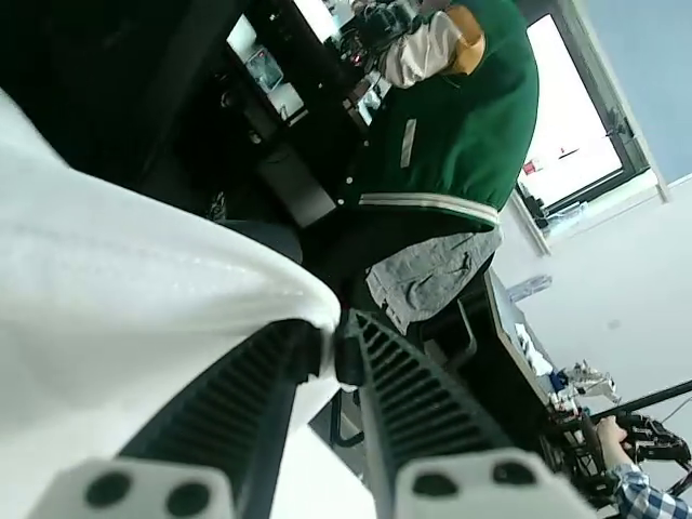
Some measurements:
Guess how far pixel (616, 320) is from the lens.
~2.90 metres
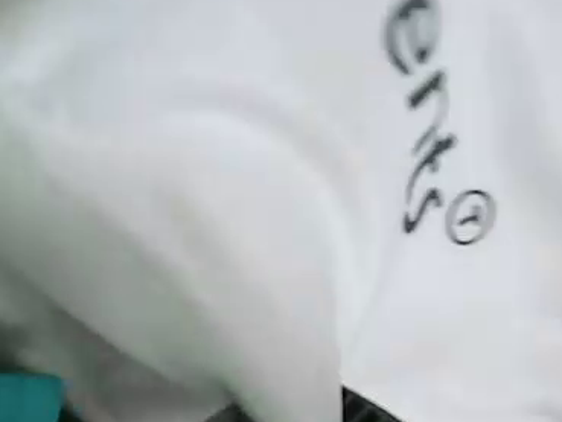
Guess how far pixel (2, 255) is from the lens.
~0.17 metres
